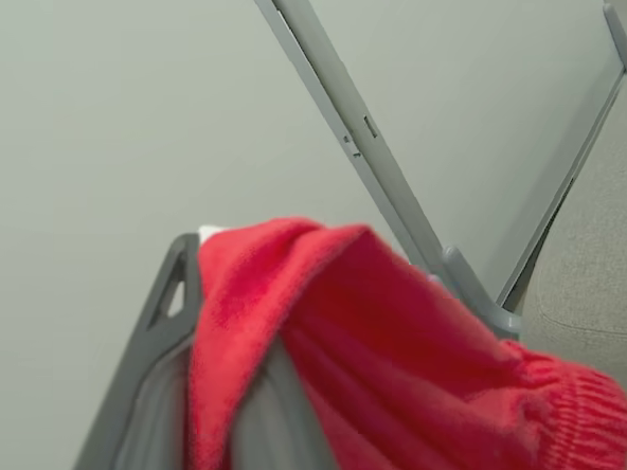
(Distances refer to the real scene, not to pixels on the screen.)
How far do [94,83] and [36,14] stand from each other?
8.4cm

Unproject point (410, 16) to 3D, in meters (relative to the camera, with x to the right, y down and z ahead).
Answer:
(0.152, -0.351, 0.865)

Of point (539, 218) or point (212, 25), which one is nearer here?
point (212, 25)

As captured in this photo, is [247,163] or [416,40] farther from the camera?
[416,40]

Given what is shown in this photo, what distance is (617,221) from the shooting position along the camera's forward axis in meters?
0.584

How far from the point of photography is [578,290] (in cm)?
55.6

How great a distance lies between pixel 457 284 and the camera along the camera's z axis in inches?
35.37

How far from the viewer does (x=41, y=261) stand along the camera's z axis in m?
0.442

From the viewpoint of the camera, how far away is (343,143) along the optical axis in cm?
75.6

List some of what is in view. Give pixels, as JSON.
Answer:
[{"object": "red cloth", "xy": [421, 408]}]

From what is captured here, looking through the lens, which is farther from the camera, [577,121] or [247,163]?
[577,121]

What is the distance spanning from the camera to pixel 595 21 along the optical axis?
4.343 ft

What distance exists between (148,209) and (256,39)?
0.905 feet

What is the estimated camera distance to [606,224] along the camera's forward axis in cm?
59.0

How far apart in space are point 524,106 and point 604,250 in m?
0.600

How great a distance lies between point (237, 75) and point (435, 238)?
43.0 cm

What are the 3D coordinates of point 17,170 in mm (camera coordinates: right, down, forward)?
(-269, -60, 427)

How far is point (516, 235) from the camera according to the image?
104.8 cm
